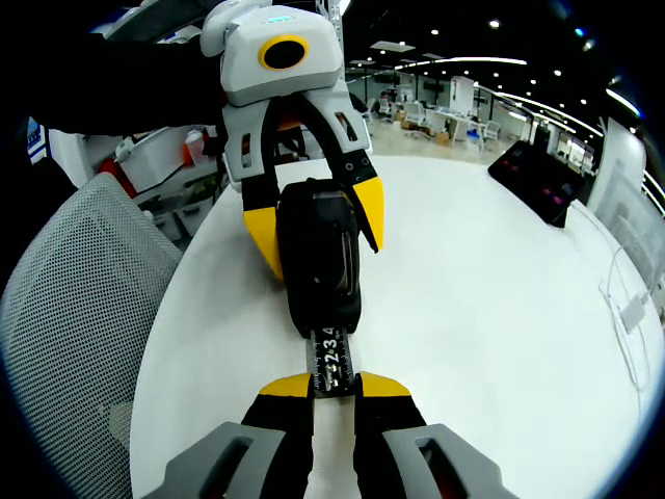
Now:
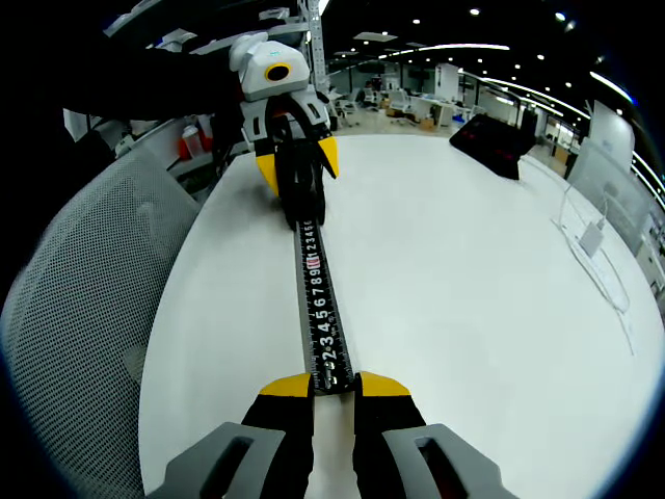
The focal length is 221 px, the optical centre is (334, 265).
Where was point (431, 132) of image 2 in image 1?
[447, 148]
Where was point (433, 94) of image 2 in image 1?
[448, 107]
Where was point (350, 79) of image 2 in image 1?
[366, 89]
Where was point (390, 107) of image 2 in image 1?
[405, 119]
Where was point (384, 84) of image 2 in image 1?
[400, 96]
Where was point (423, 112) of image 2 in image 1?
[438, 126]
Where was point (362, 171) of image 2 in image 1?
[396, 219]
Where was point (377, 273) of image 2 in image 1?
hidden
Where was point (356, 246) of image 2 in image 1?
hidden
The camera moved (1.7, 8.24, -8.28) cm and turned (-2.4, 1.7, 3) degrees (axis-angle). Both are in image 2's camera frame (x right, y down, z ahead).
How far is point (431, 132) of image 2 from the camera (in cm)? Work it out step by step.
Match in image 1: (447, 148)
Lens distortion: too large to triangulate
Estimated depth ~ 300.8 cm
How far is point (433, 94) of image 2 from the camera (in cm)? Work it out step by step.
Match in image 1: (448, 107)
Lens distortion: too large to triangulate
Estimated depth ~ 351.8 cm
